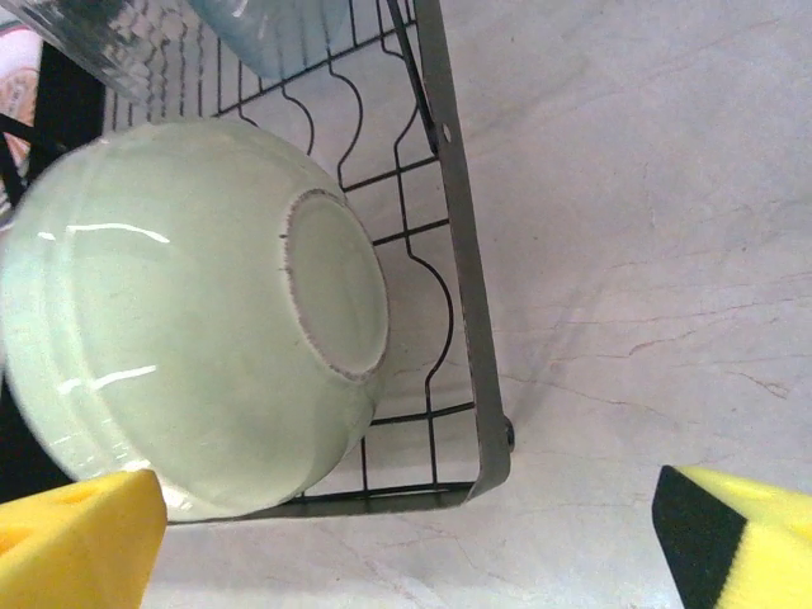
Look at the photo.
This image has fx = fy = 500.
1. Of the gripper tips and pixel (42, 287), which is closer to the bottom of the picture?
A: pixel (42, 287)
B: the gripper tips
B: the gripper tips
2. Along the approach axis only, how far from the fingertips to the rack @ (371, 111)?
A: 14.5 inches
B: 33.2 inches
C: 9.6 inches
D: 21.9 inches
C: 9.6 inches
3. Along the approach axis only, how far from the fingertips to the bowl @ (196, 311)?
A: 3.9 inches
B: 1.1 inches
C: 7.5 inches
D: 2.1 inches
D: 2.1 inches
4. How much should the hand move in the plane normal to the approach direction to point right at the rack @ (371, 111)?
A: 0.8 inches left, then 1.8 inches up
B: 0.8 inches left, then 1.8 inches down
A: 0.8 inches left, then 1.8 inches up
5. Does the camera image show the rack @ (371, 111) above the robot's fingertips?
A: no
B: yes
B: yes
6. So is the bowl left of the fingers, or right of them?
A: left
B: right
A: left
